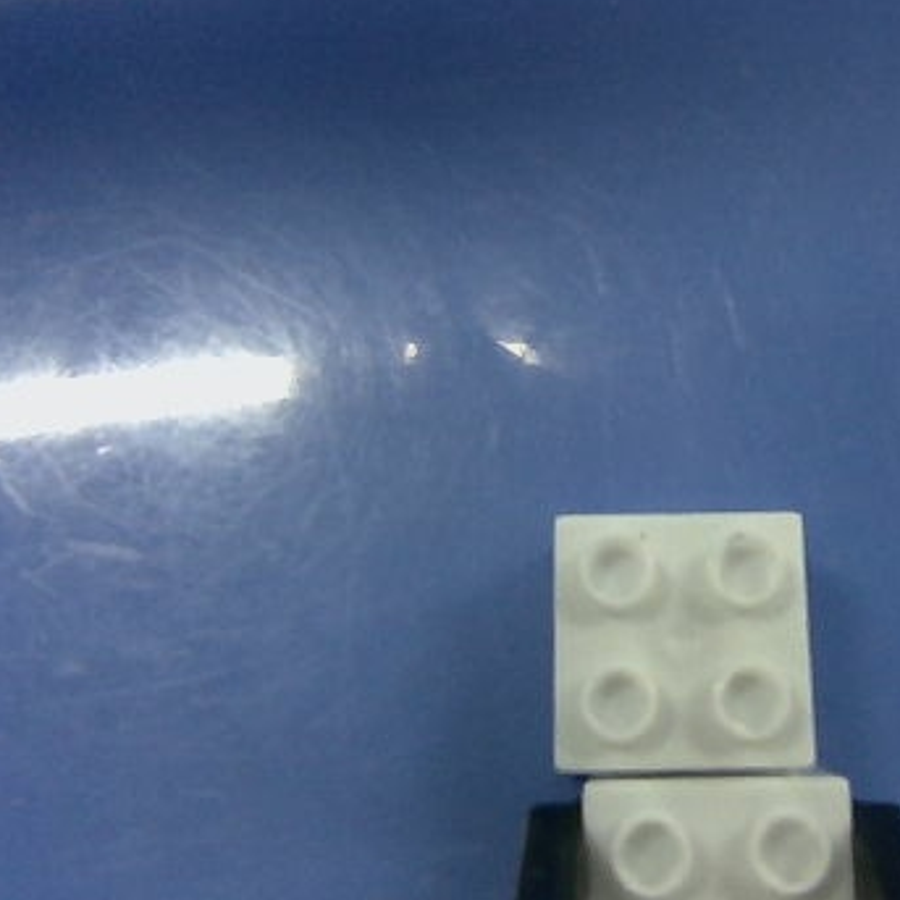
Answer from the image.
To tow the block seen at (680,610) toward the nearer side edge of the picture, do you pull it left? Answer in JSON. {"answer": "no"}
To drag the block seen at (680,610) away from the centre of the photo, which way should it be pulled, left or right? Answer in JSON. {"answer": "right"}
